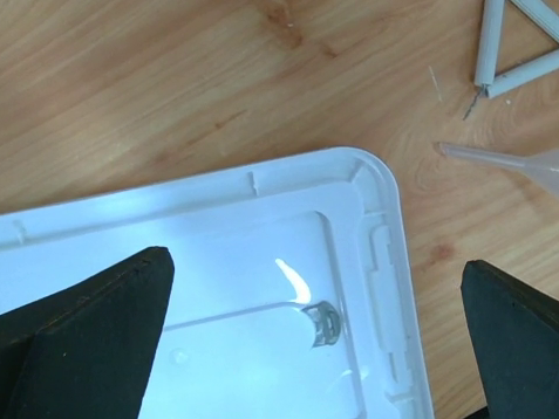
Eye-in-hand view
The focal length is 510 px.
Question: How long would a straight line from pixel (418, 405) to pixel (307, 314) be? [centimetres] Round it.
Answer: 9 centimetres

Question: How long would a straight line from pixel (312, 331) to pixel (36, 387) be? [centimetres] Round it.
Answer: 25 centimetres

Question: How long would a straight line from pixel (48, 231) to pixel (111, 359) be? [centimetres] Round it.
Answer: 21 centimetres

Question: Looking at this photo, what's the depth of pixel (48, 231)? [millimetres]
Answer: 297 millimetres

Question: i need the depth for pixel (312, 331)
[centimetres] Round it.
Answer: 32 centimetres

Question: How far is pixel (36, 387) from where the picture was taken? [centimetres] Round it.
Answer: 8 centimetres

